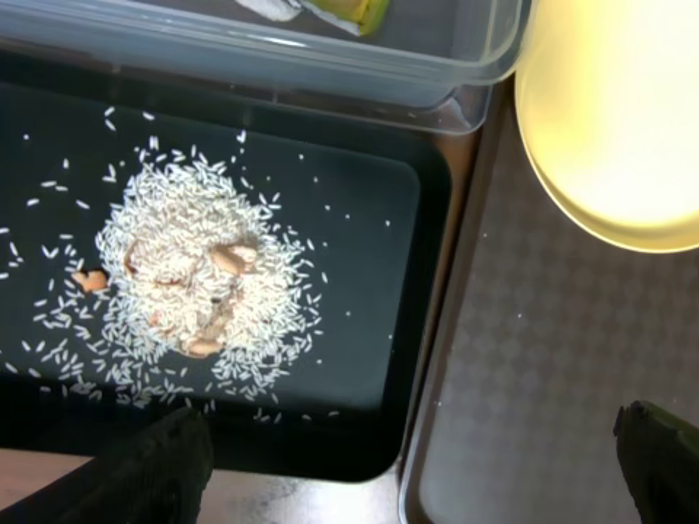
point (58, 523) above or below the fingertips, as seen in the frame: below
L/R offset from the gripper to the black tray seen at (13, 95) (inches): left 8.2
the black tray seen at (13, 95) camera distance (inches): 9.7
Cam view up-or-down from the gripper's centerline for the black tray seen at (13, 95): up
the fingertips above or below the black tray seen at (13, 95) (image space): below
